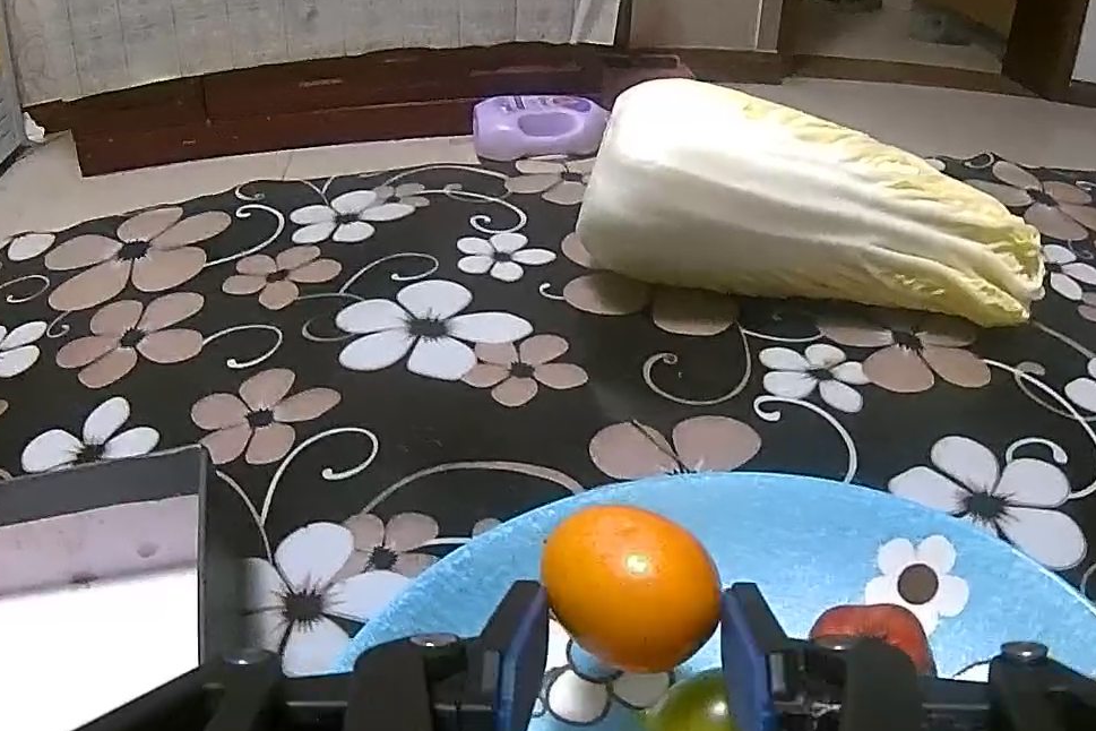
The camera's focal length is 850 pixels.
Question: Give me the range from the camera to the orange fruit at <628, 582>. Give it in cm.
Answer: The camera is separated from the orange fruit at <628, 582> by 15.2 centimeters.

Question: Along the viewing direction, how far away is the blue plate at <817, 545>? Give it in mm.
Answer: The blue plate at <817, 545> has a depth from the camera of 222 millimeters.

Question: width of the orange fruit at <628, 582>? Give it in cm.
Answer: The span of the orange fruit at <628, 582> from edge to edge is 3.6 centimeters.

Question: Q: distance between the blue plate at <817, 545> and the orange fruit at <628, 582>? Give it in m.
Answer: The vector from the blue plate at <817, 545> to the orange fruit at <628, 582> has a length of 0.086 meters.

